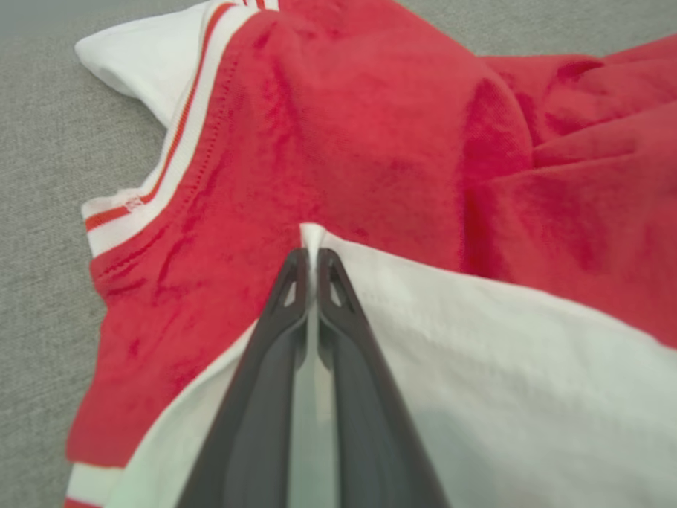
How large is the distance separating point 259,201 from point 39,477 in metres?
0.095

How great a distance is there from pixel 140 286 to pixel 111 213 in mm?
28

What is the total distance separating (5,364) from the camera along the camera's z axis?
9.6 centimetres

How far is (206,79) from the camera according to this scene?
0.351ft

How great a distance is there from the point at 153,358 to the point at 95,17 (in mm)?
222

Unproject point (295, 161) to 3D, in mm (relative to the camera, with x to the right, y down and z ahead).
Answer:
(-13, -28, 109)

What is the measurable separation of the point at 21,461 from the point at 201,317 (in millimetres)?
59

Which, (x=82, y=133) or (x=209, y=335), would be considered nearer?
(x=209, y=335)

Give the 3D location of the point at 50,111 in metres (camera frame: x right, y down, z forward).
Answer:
(-0.130, -0.065, 0.147)

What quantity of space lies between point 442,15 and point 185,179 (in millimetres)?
168

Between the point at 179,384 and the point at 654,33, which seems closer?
the point at 179,384

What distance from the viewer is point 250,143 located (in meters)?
0.108

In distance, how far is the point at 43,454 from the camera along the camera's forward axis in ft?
0.285

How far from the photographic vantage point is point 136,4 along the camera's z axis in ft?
0.679

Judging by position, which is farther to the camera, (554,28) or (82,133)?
(554,28)

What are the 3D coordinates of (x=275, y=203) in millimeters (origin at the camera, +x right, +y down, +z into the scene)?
(-19, -16, 111)

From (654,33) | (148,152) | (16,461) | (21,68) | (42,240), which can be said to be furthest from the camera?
(654,33)

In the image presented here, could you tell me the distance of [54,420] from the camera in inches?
3.57

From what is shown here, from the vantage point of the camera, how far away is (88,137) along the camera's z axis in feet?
0.455

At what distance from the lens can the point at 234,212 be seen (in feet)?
0.366

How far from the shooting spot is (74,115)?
145mm

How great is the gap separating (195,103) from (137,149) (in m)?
0.046

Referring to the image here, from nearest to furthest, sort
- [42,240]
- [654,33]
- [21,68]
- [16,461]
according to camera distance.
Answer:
[16,461] < [42,240] < [21,68] < [654,33]
